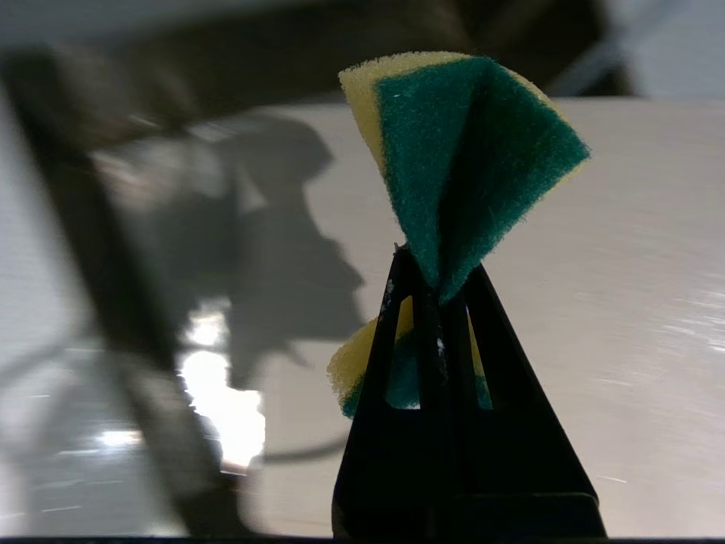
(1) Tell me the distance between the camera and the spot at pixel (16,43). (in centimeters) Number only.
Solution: 33.9
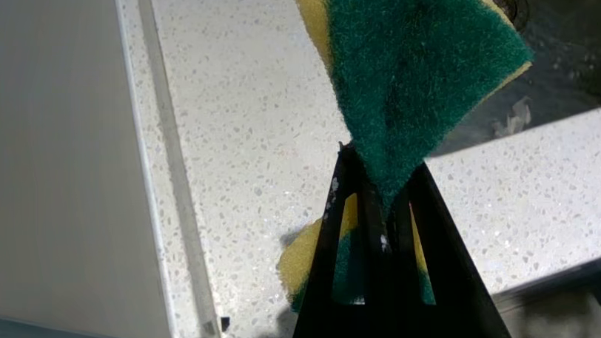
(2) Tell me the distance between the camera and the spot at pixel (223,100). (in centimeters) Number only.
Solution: 36.8
